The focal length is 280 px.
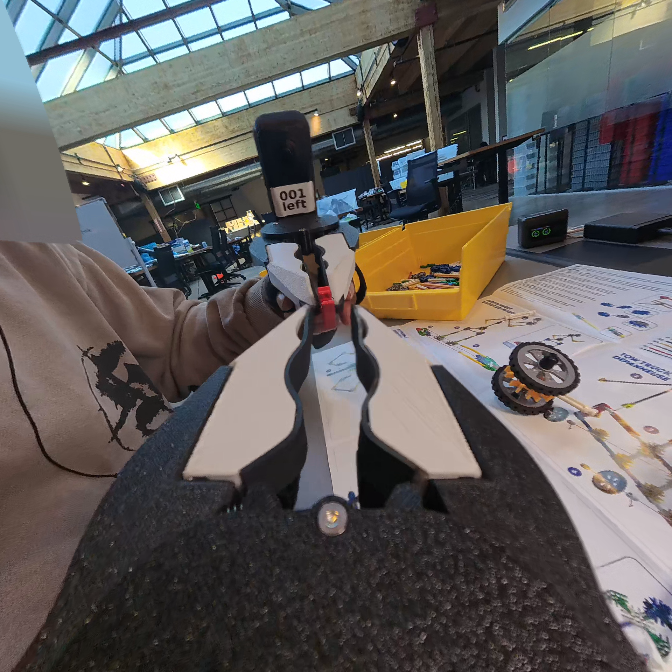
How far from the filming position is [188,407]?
0.079 meters

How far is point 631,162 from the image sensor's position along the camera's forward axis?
3540 mm

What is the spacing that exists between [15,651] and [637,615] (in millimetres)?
288

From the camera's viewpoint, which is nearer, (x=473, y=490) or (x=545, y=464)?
(x=473, y=490)

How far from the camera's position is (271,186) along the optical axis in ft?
0.826

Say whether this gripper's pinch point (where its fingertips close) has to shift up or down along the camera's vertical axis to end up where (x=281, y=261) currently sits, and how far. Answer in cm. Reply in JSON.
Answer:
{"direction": "up", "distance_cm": 3.9}

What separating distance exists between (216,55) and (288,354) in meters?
5.855

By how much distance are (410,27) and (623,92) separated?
2.897 metres

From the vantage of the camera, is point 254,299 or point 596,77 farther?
point 596,77

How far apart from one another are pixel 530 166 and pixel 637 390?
254.22 inches

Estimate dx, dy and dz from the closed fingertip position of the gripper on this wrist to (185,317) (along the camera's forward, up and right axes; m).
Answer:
(0.268, 0.013, -0.224)

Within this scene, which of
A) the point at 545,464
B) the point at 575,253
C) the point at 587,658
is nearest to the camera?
the point at 587,658

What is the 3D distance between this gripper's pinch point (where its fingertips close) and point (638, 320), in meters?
0.331

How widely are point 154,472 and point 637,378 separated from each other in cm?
32.3

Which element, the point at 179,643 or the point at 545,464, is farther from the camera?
the point at 545,464

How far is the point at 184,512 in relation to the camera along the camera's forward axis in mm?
56

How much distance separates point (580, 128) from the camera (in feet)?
13.090

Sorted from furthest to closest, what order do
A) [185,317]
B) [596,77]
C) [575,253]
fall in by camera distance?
[596,77], [575,253], [185,317]

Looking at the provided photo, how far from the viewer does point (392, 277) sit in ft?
1.949

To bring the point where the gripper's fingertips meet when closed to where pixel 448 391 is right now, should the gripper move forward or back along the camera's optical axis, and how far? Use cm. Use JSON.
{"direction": "back", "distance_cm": 6.8}

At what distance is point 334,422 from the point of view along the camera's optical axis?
28.2 centimetres

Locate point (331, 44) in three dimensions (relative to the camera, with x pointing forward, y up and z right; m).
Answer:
(4.093, 4.225, -0.064)

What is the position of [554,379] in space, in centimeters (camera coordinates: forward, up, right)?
(20.3, -3.1, 15.7)

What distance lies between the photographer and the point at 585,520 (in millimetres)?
153

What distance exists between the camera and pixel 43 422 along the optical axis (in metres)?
0.196

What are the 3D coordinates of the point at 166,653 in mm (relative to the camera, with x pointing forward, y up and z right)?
(38, -42, -23)

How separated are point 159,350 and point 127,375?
3.82 inches
